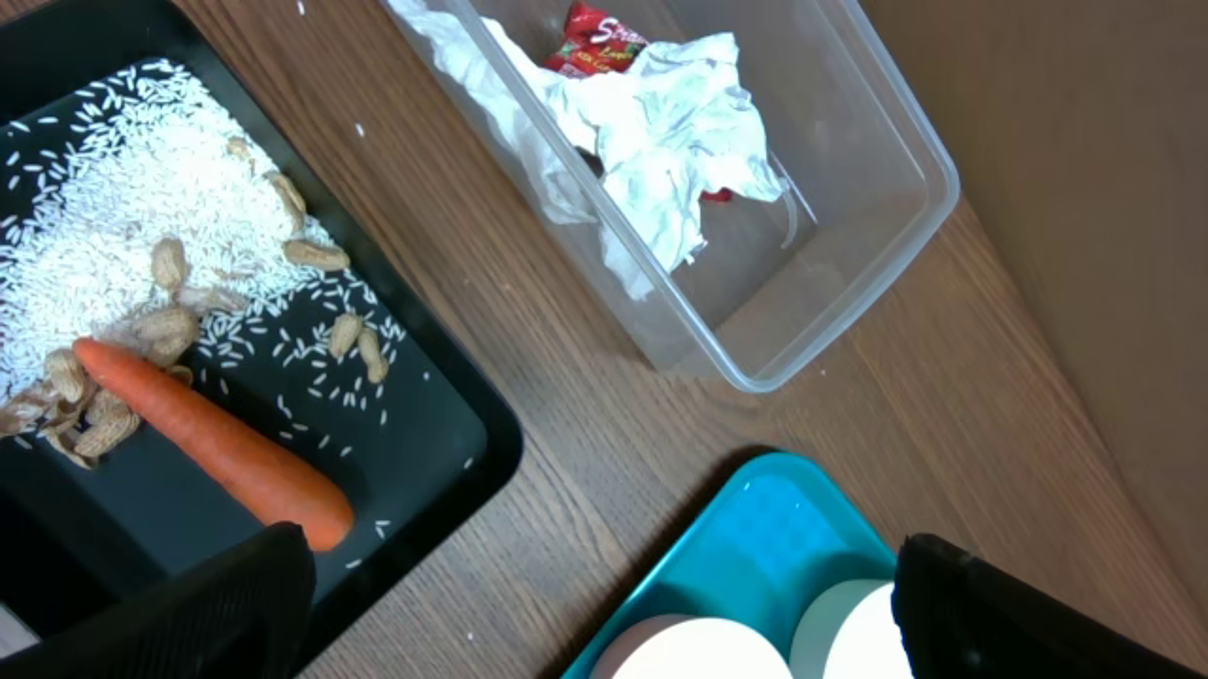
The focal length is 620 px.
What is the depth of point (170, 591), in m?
0.069
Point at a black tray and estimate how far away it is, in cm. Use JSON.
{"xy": [106, 529], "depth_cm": 26.3}
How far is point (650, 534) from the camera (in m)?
0.356
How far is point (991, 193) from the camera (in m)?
0.464
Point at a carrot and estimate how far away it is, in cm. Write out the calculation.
Position in the image: (274, 483)
Endpoints: (75, 343), (345, 536)
Size in the image = sqrt((345 - 75)^2 + (536 - 343)^2) = 332 px
Real size ≈ 13.9 cm
Distance from the camera = focal length * real size / size in the image = 620 * 13.9 / 332 = 26.0 cm
